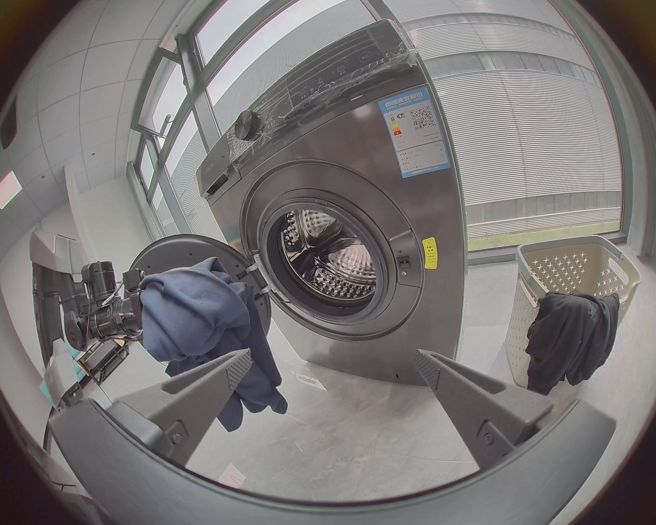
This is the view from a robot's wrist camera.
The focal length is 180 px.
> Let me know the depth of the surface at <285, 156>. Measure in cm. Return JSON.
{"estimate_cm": 28.6}
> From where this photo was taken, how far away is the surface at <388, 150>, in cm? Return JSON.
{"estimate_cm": 21.4}
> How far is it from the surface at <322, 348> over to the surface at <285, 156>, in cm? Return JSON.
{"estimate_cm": 57.6}
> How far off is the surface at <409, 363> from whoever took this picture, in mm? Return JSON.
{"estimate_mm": 418}
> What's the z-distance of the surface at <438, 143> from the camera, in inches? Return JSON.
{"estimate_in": 7.1}
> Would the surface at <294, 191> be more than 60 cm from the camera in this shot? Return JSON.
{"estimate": false}
